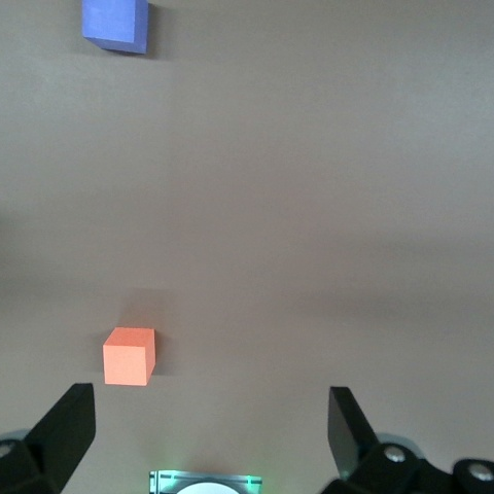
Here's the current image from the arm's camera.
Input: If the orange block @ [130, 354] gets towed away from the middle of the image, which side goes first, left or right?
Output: Left.
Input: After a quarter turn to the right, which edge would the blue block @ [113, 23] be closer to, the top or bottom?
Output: Top.
